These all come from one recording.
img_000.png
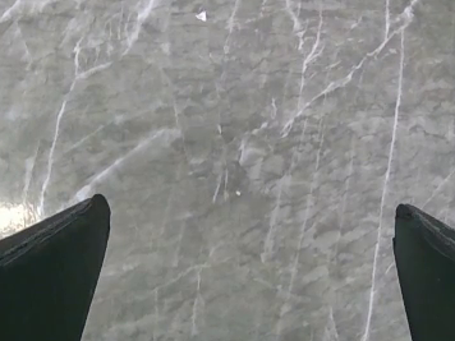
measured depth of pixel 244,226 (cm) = 41.1
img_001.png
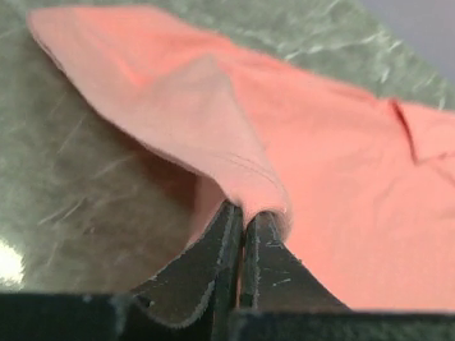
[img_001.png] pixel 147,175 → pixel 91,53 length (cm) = 11.3
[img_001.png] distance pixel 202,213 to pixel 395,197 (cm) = 24.3
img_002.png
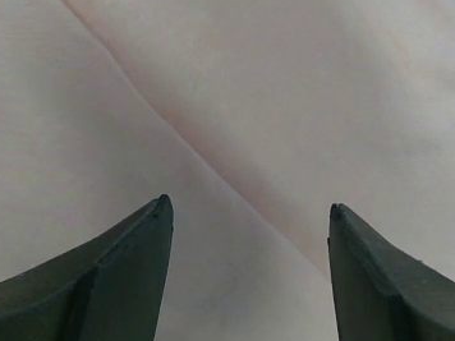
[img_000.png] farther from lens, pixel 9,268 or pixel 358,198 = pixel 358,198
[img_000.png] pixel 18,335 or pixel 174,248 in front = pixel 18,335
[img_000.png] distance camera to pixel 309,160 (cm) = 44.3
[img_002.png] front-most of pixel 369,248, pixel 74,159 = pixel 369,248
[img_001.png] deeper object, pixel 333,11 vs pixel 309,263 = pixel 333,11
